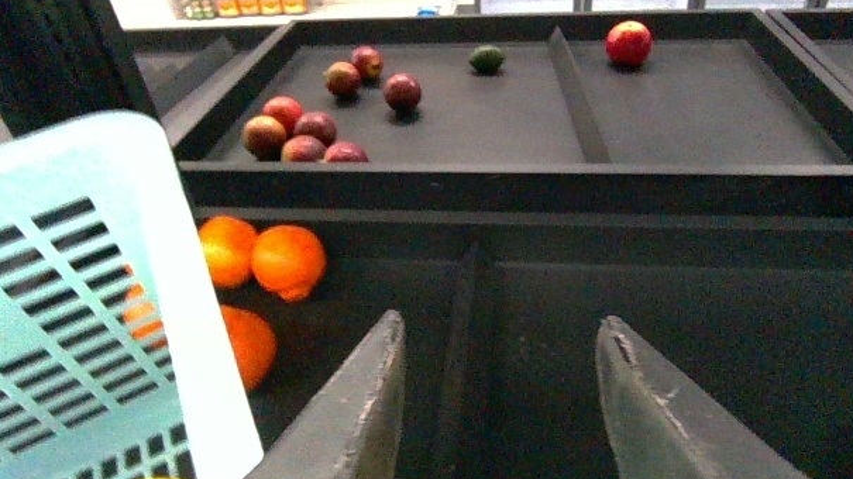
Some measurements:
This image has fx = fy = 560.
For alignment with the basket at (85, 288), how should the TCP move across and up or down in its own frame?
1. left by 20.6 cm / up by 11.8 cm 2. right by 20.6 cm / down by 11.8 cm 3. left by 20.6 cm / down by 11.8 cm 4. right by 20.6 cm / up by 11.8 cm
3.
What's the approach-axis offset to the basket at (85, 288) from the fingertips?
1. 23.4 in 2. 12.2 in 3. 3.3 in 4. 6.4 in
4.
